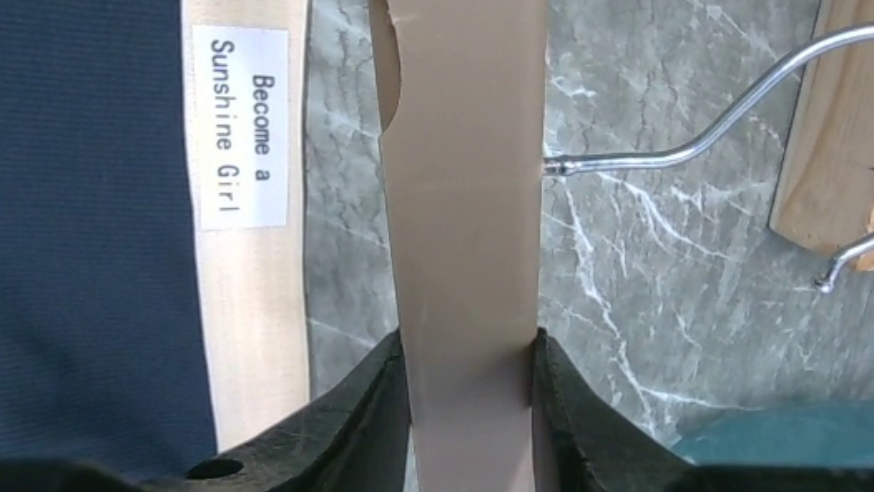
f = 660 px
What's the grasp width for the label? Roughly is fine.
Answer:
About 3 centimeters
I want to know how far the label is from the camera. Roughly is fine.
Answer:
About 21 centimeters
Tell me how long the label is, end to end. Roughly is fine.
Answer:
About 6 centimeters
